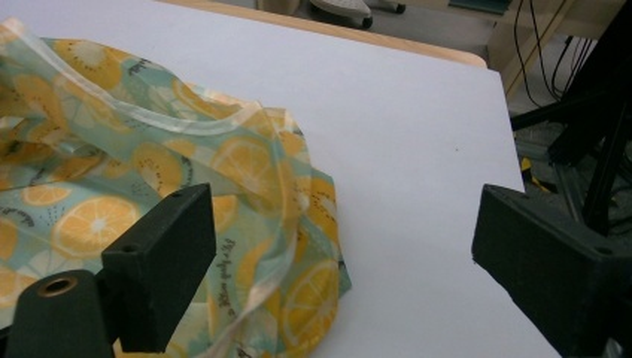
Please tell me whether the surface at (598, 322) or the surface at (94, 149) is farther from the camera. the surface at (94, 149)
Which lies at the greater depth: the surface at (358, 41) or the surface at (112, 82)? the surface at (358, 41)
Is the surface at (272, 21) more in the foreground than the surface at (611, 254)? no
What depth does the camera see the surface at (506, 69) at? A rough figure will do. about 144 cm
